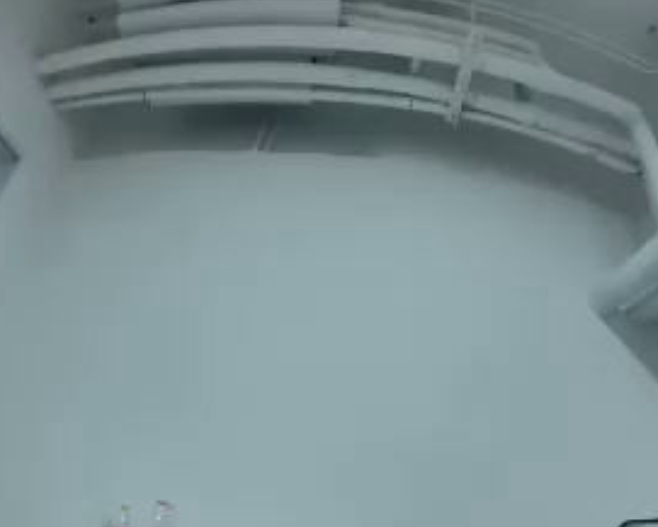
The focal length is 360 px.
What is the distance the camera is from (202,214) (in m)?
1.73

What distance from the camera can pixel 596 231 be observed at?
5.548ft

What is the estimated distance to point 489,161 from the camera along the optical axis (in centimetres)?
192.7

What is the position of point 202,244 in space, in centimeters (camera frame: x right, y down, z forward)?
(-55.2, -10.0, 162.7)

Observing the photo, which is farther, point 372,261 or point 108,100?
point 108,100

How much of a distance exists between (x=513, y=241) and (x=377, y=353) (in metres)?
0.87

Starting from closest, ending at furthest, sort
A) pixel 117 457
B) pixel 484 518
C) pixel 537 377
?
pixel 484 518 < pixel 117 457 < pixel 537 377

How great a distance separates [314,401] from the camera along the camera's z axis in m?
1.22

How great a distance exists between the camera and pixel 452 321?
139.2 centimetres

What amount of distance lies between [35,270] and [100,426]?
0.94 m

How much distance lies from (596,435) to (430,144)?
1.63 meters

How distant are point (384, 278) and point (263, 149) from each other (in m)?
0.98

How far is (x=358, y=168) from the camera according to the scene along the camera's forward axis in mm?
1868

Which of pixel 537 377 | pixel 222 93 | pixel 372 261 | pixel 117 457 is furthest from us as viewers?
pixel 222 93

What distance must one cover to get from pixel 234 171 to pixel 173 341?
919 millimetres

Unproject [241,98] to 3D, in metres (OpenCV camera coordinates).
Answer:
(-0.421, -0.817, 1.821)

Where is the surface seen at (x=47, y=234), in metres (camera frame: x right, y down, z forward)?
(-1.458, -0.236, 1.742)

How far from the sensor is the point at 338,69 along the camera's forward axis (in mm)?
1654

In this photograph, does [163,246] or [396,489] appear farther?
[163,246]

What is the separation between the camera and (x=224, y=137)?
80.37 inches

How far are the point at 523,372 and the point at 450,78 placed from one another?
1.35 meters

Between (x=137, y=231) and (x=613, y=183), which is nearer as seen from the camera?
(x=137, y=231)

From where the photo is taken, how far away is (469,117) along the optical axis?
1677mm
